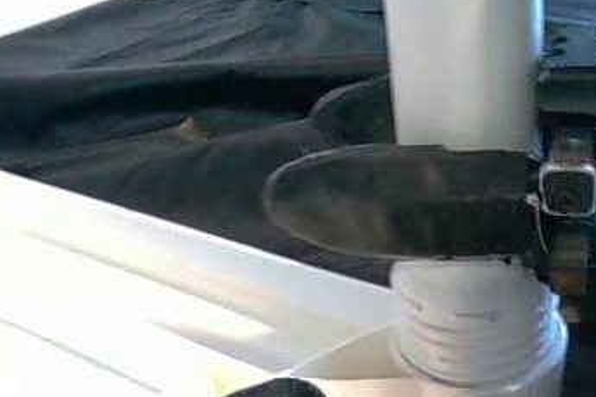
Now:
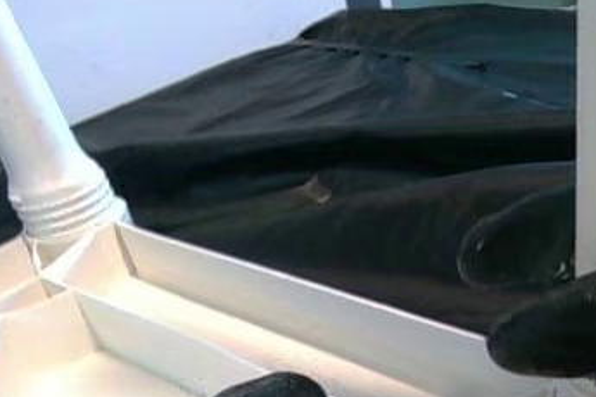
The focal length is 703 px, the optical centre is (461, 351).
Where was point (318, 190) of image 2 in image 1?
[194, 132]
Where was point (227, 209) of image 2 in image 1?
[97, 152]
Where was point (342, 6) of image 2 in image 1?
out of view
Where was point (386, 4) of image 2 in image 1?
out of view
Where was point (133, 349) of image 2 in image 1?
out of view
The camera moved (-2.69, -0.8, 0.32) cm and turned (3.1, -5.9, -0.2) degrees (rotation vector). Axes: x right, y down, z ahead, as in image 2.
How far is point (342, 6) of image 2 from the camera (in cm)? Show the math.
In image 1: out of view, so can't triangulate
Depth by eye ~ 86.0 cm
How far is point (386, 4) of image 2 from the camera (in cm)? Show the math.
In image 1: out of view, so can't triangulate
Depth by eye ~ 88.0 cm
